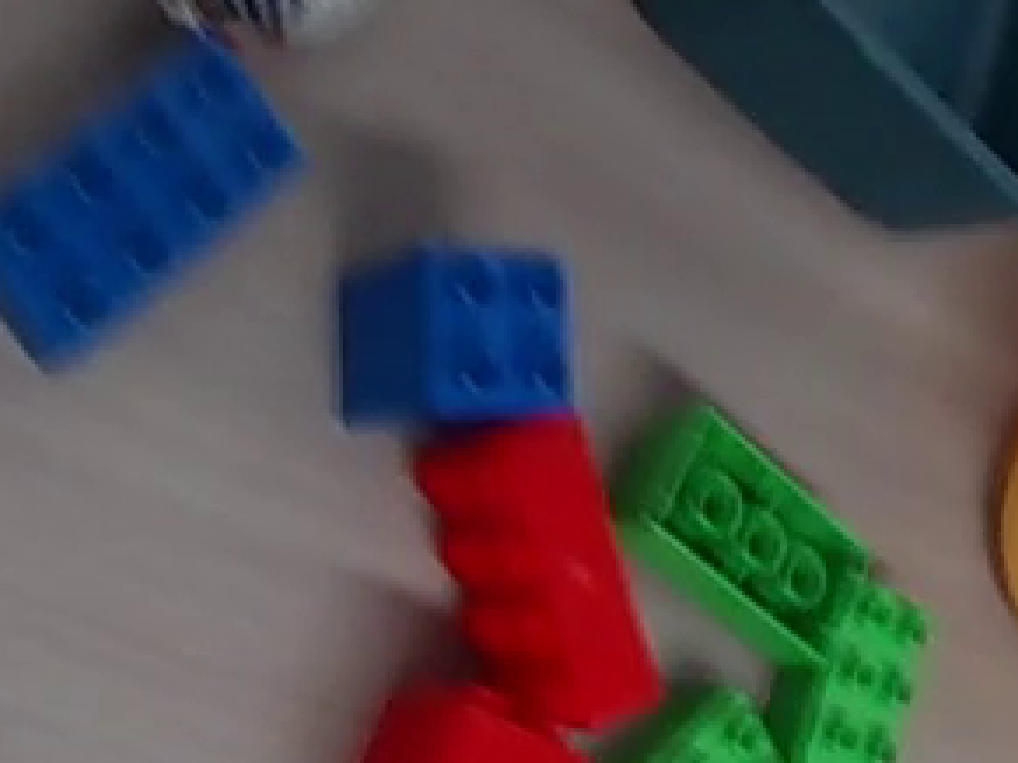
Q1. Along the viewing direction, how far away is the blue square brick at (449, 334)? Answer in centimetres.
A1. ~27.1 cm.

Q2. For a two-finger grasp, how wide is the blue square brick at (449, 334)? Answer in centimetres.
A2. ~4.4 cm.

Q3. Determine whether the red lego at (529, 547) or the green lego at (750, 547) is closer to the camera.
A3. The red lego.

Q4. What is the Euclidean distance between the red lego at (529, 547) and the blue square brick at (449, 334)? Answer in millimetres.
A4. ~46 mm.

